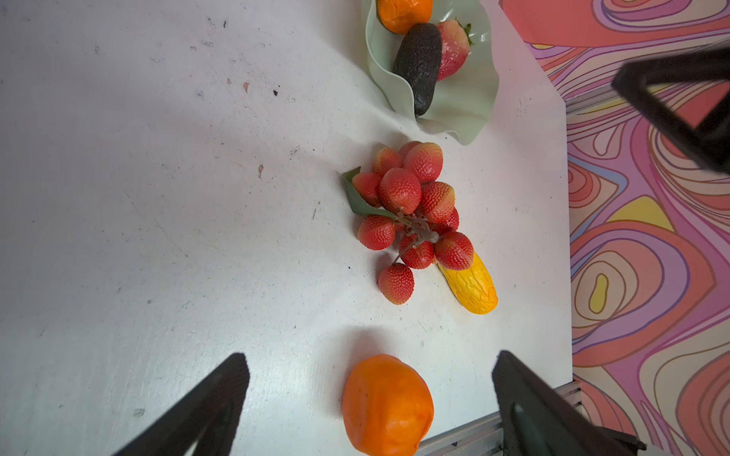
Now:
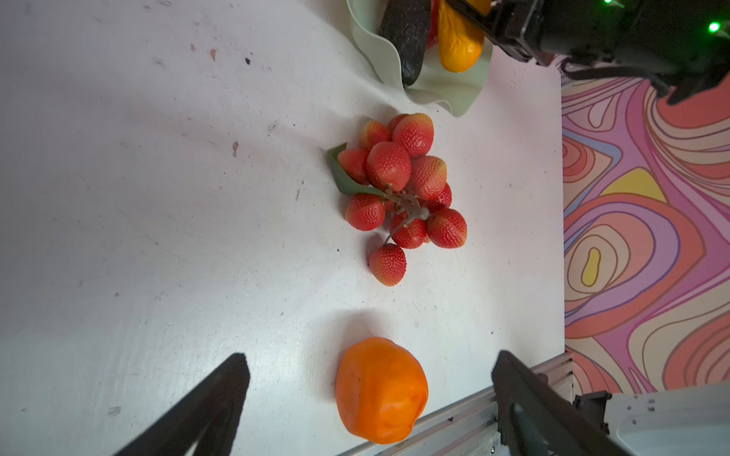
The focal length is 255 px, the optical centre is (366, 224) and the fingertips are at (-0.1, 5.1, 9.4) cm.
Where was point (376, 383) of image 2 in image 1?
[383, 400]
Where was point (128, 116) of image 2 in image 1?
[170, 141]
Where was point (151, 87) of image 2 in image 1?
[191, 115]
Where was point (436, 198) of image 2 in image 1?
[444, 222]
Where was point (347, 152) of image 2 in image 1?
[361, 176]
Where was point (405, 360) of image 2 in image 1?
[411, 378]
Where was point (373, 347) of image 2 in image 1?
[381, 364]
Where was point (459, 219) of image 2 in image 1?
[466, 243]
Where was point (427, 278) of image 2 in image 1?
[434, 298]
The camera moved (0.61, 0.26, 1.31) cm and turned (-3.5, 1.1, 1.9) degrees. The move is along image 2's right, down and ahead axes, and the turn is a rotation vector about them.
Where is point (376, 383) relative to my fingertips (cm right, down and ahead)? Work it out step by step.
Match in image 1: (383, 400)
Lens distortion: small
With the camera's turn undone = (383, 400) rotated by (3.5, -1.1, -1.9) degrees = (383, 377)
Parallax in x = 383 - 376 = 7 px, too small to triangulate
Estimated depth ≈ 19.0 cm
Right of the camera ≈ 0.7 cm
Down from the camera ≈ 11.1 cm
From the fingertips = (right, down, depth) - fingertips = (0.7, 11.1, 19.0) - (-0.1, 5.1, 9.4) = (0.8, 6.0, 9.6) cm
Between the fingers? no
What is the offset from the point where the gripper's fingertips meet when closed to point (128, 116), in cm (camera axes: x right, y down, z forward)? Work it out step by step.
Match in image 1: (170, 141)
Lens distortion: small
With the camera's turn undone = (170, 141) rotated by (3.5, -1.1, -1.9) degrees = (155, 129)
Parallax in x = 155 - 128 = 27 px
Pixels from centre = 155 - 366 = -211 px
Depth = (focal length × move right - pixels from centre × move ahead) / parallax = (255 × 0.61 - (-211) × 1.31) / 27 = (155.55 - (-276.41)) / 27 = 431.96 / 27 = 16.0 cm
Right of the camera ≈ -15.0 cm
Down from the camera ≈ -6.3 cm
From the fingertips = (right, down, depth) - fingertips = (-15.0, -6.3, 16.0) - (-0.1, 5.1, 9.4) = (-14.9, -11.4, 6.6) cm
Between the fingers? no
